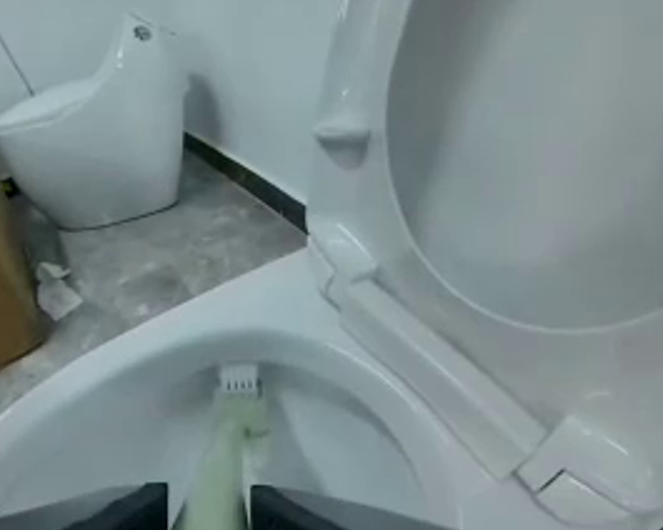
Is the point at <344, 408> at less than 50 cm from the camera? Yes or no?
Answer:
yes
How much distance separates the camera from the point at <143, 11> in centimetres? Answer in a sentence.
Answer:
I'd say 136.8 cm.
Camera-to-point at <261, 198> range in centimetres? Tell me briefly.
Answer:
129.0 cm or so.
Checking: how far is the point at <486, 226> from the point at <143, 11> in centimetres? Answer in a sentence.
Answer:
They're about 177.5 cm apart.
The point at <499, 406> and the point at <514, 223>: which of them is farther from the lens? Answer in a sentence.
Answer:
The point at <514, 223> sits farther back.
